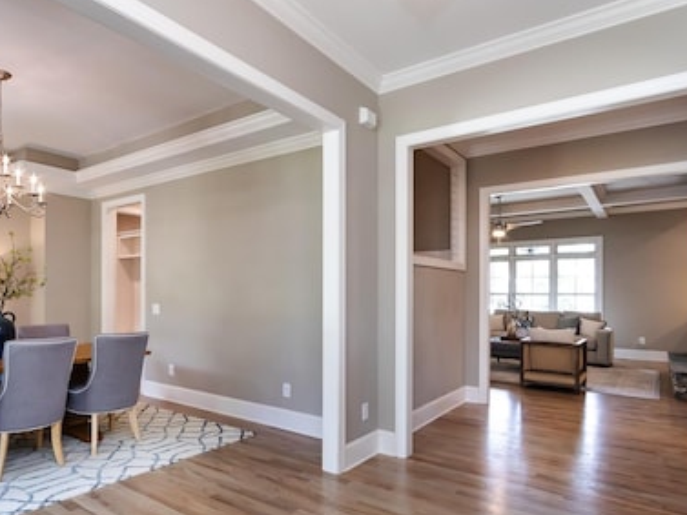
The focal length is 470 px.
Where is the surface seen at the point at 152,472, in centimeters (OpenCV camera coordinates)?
(-131, 147, 295)

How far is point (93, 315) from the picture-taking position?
19.1 ft

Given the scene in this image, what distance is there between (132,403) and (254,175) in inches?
94.1

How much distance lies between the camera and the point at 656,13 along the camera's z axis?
3006 millimetres

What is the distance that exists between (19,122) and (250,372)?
3.42m

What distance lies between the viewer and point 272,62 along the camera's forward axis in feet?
8.95

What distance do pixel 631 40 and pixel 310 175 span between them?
2.31m

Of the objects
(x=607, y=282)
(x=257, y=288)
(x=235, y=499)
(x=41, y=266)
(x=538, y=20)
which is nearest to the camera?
(x=235, y=499)

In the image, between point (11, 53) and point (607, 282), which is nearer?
point (11, 53)

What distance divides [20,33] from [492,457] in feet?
14.5

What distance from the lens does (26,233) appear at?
5403mm

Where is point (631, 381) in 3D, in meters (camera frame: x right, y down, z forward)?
(3.93, 1.78, 7.27)

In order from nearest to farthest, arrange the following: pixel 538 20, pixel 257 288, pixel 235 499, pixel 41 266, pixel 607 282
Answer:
pixel 235 499 < pixel 538 20 < pixel 257 288 < pixel 41 266 < pixel 607 282

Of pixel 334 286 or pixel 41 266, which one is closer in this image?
pixel 334 286

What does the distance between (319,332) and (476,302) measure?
92.4 inches

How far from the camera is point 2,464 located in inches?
103

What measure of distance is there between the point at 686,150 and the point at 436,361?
2.96 metres

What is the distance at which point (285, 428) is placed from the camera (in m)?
4.16

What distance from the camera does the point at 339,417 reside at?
10.4ft

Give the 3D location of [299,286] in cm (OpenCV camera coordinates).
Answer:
(-43, 28, 425)

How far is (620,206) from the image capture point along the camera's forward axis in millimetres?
9184

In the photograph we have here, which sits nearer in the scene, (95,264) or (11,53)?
(11,53)

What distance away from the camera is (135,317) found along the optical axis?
21.9ft
